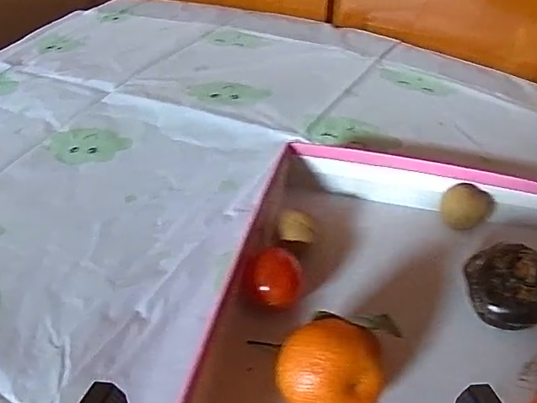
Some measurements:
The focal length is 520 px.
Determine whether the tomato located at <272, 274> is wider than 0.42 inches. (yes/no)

yes

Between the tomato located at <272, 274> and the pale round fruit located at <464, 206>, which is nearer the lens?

It's the tomato.

